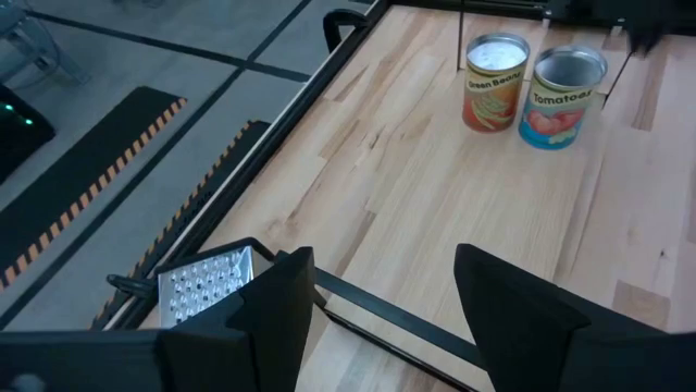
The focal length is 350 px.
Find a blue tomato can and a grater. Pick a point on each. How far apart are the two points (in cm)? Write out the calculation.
Blue tomato can: pixel (566, 81), depth ≈ 35.8 cm
Grater: pixel (207, 284), depth ≈ 39.3 cm
Offset across the image ≈ 43.9 cm
Depth offset = 39.3 - 35.8 = 3.5 cm
Distance = √(offset across the image² + depth offset²) = √(43.9² + 3.5²) = 44.0 cm
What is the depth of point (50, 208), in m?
1.904
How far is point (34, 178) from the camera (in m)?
2.077
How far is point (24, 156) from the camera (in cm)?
219.4
